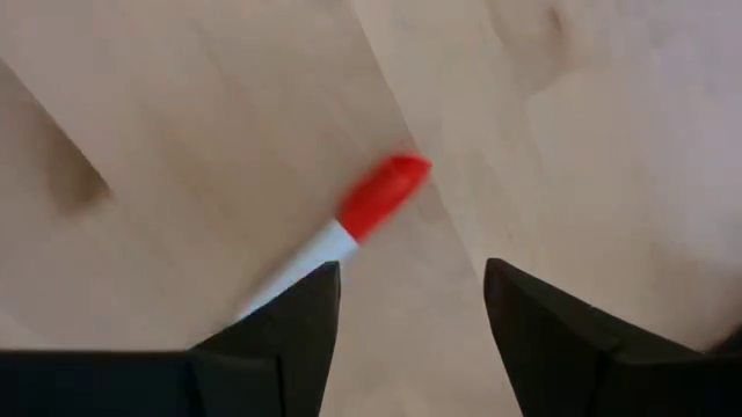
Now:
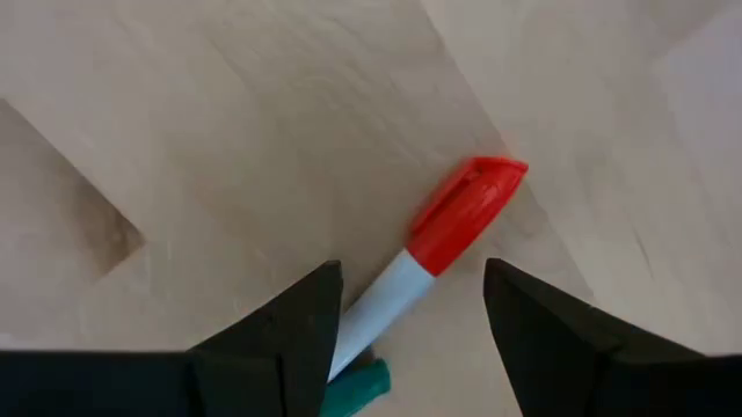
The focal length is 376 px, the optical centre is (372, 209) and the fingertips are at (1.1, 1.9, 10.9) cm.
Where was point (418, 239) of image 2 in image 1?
[345, 210]
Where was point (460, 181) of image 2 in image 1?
[381, 171]
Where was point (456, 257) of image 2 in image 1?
[373, 227]
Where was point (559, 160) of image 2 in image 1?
[453, 162]
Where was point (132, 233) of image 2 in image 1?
[101, 186]
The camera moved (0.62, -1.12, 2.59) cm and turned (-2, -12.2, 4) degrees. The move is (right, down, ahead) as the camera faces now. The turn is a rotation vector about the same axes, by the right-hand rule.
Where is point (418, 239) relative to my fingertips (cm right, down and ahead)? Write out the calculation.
Same point in image 1: (345, 210)
Lens distortion: small
Corrected for the turn = (345, 210) rotated by (2, 12.2, -4) degrees = (425, 196)
Disparity in y = 196 − 239 = -43 px
Pixels from centre = 196 − 209 = -13 px
Depth = (focal length × move down − pixels from centre × move ahead) ÷ disparity = (376 × (-1.12) − (-13) × 2.59) ÷ (-43) = (-421.12 − (-33.67)) ÷ (-43) = -387.45 ÷ (-43) = 9.0 cm
Right of the camera = (x − centre x) × depth ÷ focal length = (418 − 372) × 9.0 ÷ 376 = 1.1 cm
Down from the camera = (y − centre y) × depth ÷ focal length = (239 − 209) × 9.0 ÷ 376 = 0.7 cm
From the fingertips = (right, down, depth) − fingertips = (1.1, 0.7, 9.0) − (1.1, 1.9, 10.9) = (0.0, -1.2, -1.9) cm
Between the fingers? maybe
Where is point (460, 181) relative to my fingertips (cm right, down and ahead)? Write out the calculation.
Same point in image 1: (381, 171)
Lens distortion: small
Corrected for the turn = (381, 171) rotated by (2, 12.2, -4) degrees = (460, 153)
Disparity in y = 153 − 181 = -28 px
Pixels from centre = 153 − 209 = -56 px
Depth = (focal length × move down − pixels from centre × move ahead) ÷ disparity = (376 × (-1.12) − (-56) × 2.59) ÷ (-28) = (-421.12 − (-145.04)) ÷ (-28) = -276.08 ÷ (-28) = 9.9 cm
Right of the camera = (x − centre x) × depth ÷ focal length = (460 − 372) × 9.9 ÷ 376 = 2.3 cm
Down from the camera = (y − centre y) × depth ÷ focal length = (181 − 209) × 9.9 ÷ 376 = -0.7 cm
From the fingertips = (right, down, depth) − fingertips = (2.3, -0.7, 9.9) − (1.1, 1.9, 10.9) = (1.2, -2.6, -1.0) cm
Between the fingers? no
